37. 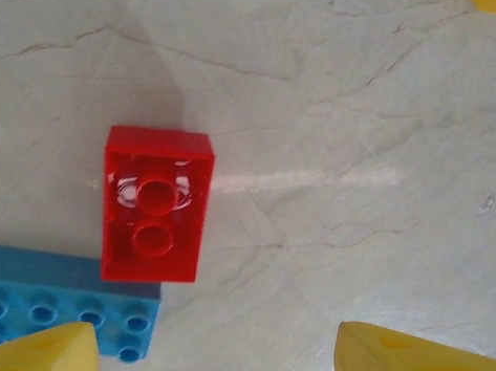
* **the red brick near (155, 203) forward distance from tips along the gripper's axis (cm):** 4.5
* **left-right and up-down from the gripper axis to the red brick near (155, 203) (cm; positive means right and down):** (-1.9, -1.2)
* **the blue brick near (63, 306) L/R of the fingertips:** left
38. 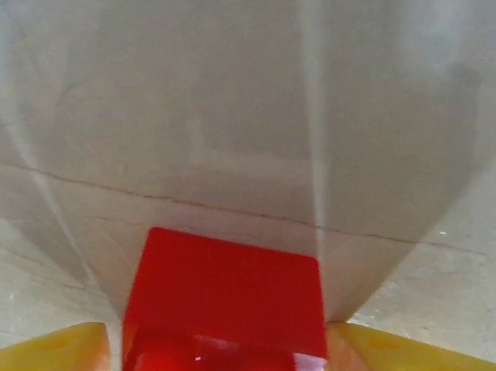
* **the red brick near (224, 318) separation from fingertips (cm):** 3.4
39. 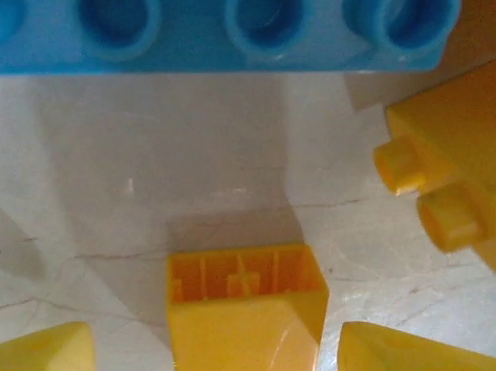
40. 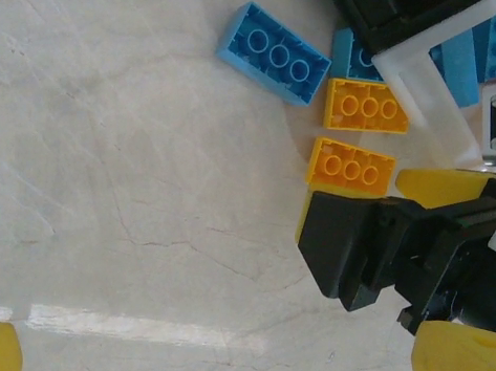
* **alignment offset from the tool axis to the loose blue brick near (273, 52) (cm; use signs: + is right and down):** (3.6, -3.7)
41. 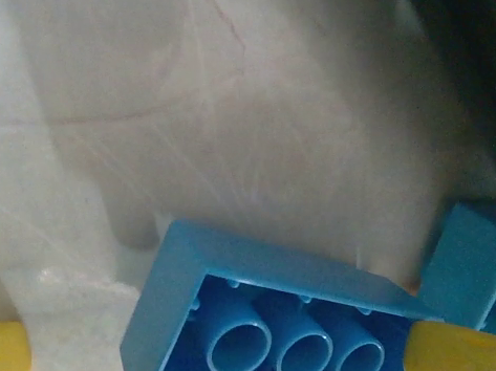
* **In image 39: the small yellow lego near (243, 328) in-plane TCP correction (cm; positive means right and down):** (0.5, -1.2)
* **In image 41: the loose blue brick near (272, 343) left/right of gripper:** right
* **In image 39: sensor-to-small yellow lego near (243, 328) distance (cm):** 8.0
